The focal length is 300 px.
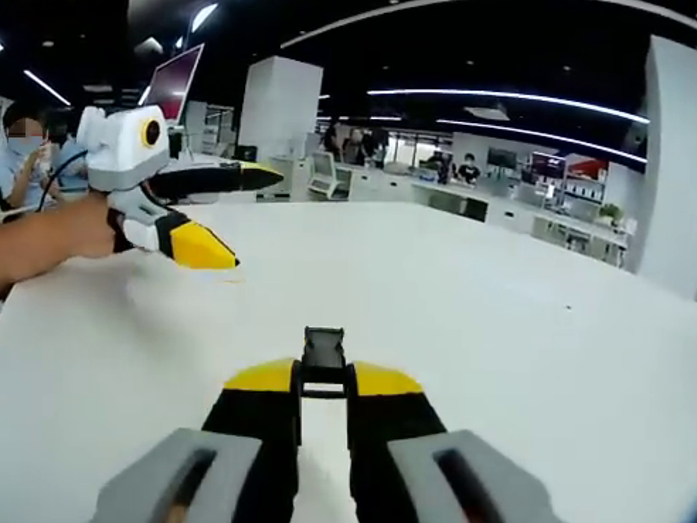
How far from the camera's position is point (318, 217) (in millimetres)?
669

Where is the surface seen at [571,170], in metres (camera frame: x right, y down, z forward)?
(4.064, -1.493, 4.105)

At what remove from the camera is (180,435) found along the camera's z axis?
5.5cm

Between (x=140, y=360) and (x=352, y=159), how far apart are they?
5015 millimetres

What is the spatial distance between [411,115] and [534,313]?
5.358 m

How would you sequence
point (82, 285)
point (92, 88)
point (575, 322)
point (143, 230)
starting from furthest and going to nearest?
point (92, 88) → point (575, 322) → point (82, 285) → point (143, 230)

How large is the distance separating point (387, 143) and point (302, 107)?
164.0 centimetres

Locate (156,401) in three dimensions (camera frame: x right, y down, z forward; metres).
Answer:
(-0.113, 0.088, 0.139)

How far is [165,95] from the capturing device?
2.150 feet

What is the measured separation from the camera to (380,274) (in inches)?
15.62

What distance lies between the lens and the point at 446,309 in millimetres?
322

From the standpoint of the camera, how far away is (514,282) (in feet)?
1.403

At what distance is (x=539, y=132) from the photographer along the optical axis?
4.204 metres

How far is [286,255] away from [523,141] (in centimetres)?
566.5

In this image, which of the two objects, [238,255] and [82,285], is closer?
[82,285]

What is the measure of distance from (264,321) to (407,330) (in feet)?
0.426

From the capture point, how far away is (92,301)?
0.674 ft

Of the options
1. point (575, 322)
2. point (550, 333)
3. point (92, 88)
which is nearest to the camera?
point (550, 333)

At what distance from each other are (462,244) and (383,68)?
199.43 inches

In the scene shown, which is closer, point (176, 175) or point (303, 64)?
point (176, 175)

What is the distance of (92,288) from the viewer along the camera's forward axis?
0.735 ft

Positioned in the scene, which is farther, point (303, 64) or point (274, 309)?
point (303, 64)

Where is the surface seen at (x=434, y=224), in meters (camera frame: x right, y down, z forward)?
(0.234, -0.097, 0.789)
